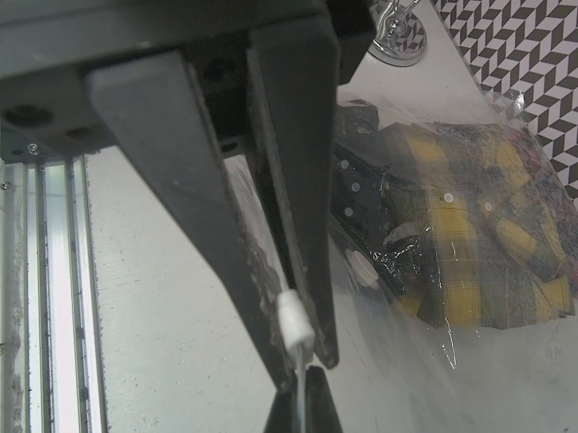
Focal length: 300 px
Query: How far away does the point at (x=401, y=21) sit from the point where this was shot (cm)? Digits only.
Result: 62.1
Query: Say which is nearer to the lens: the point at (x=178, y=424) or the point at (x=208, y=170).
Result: point at (x=208, y=170)
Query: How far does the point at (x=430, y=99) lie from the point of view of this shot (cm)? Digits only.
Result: 59.4
